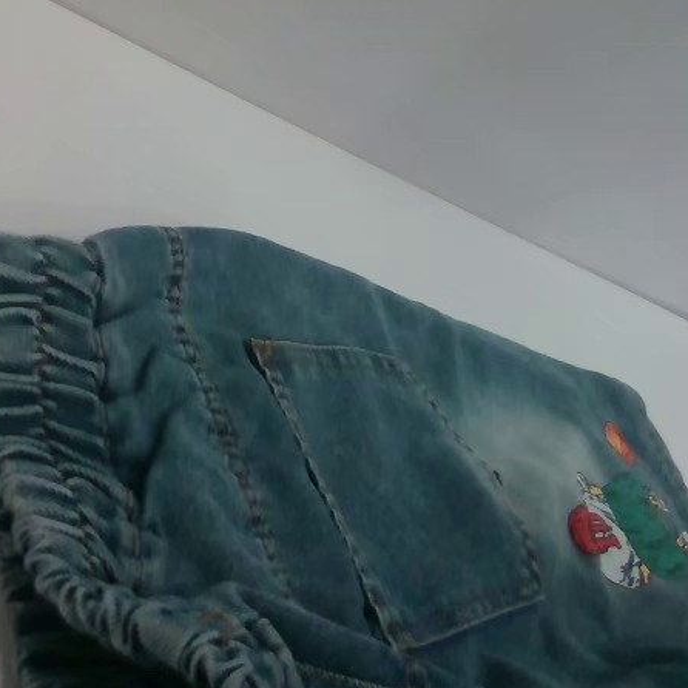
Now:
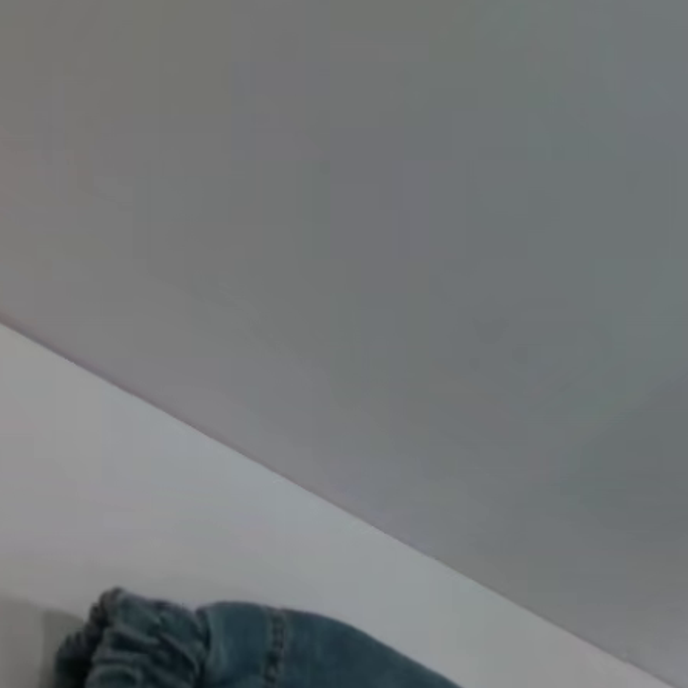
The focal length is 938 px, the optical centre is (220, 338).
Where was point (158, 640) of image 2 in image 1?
[45, 278]
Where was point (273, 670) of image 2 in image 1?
[177, 290]
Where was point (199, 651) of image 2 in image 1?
[93, 283]
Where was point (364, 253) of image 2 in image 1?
out of view
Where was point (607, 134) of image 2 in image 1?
out of view
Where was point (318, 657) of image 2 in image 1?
[223, 272]
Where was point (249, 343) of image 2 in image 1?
out of view
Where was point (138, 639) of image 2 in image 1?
[23, 279]
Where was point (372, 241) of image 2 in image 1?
out of view
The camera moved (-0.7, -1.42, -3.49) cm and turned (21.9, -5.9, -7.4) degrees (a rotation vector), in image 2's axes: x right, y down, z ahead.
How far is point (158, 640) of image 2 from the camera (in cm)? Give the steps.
Same point in image 1: (45, 278)
Lens distortion: small
Without the rotation = (45, 278) rotated by (-21.9, 5.9, 7.4) degrees = (124, 628)
Parallax in x = 124 - 158 = -34 px
Pixels from centre = 124 - 220 = -96 px
Depth = (focal length × move right - pixels from centre × move ahead) / parallax = (938 × (-0.7) - (-96) × (-3.49)) / (-34) = (-656.6 - 335.04) / (-34) = -991.64 / (-34) = 29.2 cm
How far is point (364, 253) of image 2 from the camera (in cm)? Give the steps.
Same point in image 1: out of view, so can't triangulate
Depth by eye ≈ 41.0 cm
